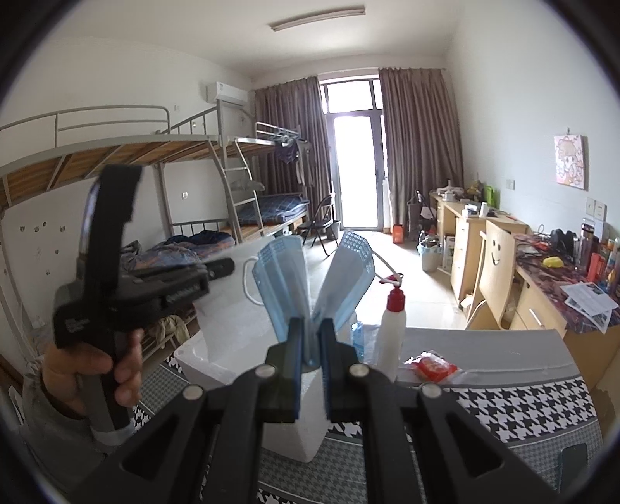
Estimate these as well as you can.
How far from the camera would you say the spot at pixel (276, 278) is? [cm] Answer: Roughly 13.3 cm.
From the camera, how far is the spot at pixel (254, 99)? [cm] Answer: Roughly 338.9 cm.
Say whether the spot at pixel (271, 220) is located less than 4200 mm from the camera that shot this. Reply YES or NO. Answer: YES.
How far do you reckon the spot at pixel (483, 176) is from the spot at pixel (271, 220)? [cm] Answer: Roughly 271.5 cm.
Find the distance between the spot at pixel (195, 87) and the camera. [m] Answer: Roughly 2.246 m.
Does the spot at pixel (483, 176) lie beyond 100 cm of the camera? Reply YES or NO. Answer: YES.
